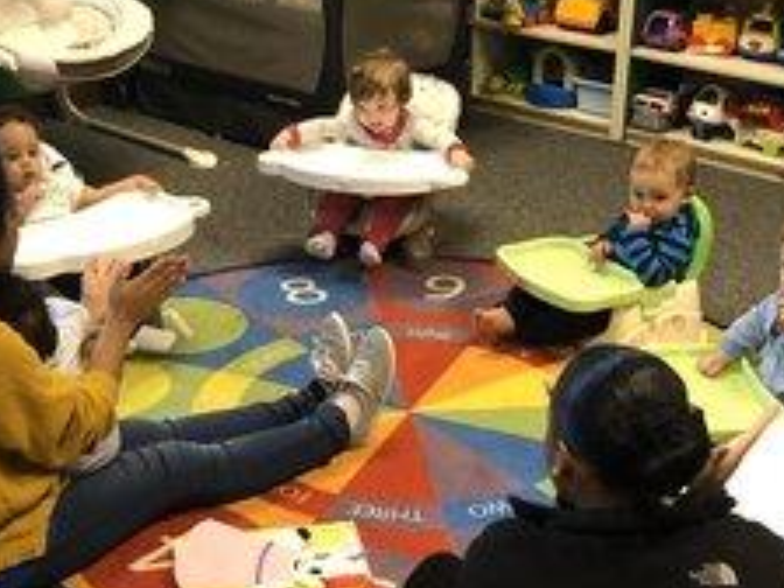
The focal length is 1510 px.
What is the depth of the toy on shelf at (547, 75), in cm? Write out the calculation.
Opposite edges: (550, 47), (550, 110)
Physical size ≈ 23.4 cm
Size in the image = 110 - 47 = 63 px
Depth = focal length × physical size / size in the image = 1510 × 23.4 / 63 = 560.9 cm
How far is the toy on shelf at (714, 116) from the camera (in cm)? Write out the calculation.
Opposite edges: (710, 84), (710, 142)
Physical size ≈ 20.4 cm
Size in the image = 142 - 84 = 58 px
Depth = focal length × physical size / size in the image = 1510 × 20.4 / 58 = 531.1 cm
